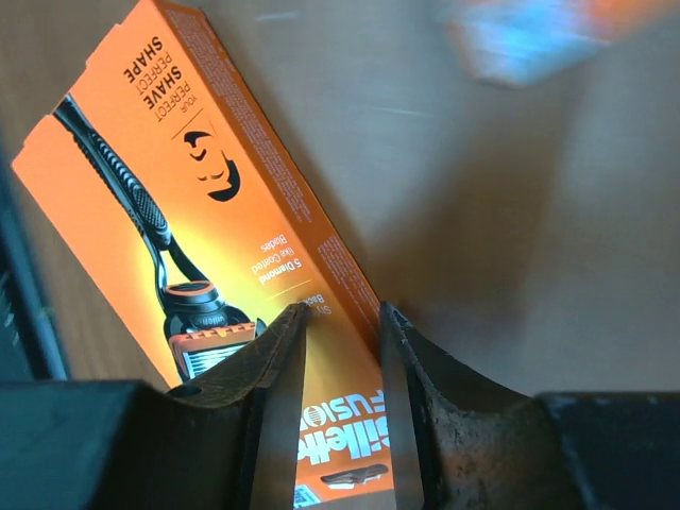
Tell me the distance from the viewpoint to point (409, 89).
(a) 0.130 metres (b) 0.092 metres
(a)
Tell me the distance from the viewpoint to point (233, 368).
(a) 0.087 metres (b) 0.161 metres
(a)
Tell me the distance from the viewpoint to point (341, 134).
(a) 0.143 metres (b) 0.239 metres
(a)
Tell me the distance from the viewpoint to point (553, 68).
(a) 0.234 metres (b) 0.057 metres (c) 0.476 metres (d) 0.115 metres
(d)
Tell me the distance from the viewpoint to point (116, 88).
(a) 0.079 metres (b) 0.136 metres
(b)
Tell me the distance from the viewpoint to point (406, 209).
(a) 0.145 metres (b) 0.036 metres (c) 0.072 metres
(a)
